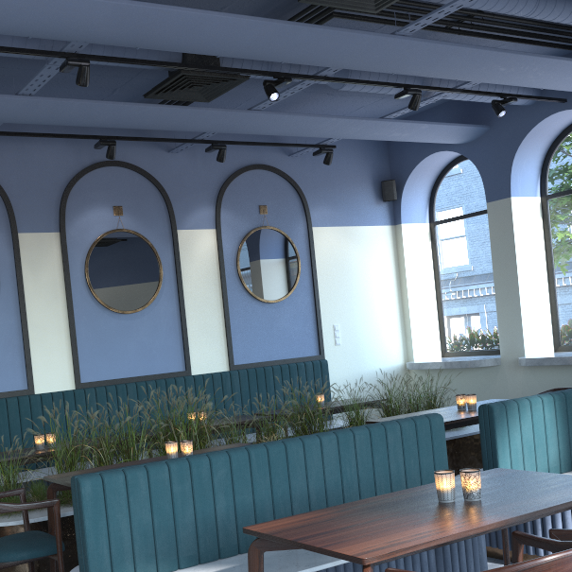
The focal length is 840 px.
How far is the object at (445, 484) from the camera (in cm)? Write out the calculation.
Endpoints: (444, 469), (446, 503)
True size ≈ 13.3 cm
Size in pixels = sqrt((446 - 444)^2 + (503 - 469)^2) = 34 px
Distance from the camera = focal length * true size / size in pixels = 840 * 13.3 / 34 = 328.6 cm
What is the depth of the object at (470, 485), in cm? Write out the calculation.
Endpoints: (470, 468), (470, 501)
True size ≈ 12.9 cm
Size in pixels = 501 - 468 = 33 px
Distance from the camera = focal length * true size / size in pixels = 840 * 12.9 / 33 = 328.4 cm
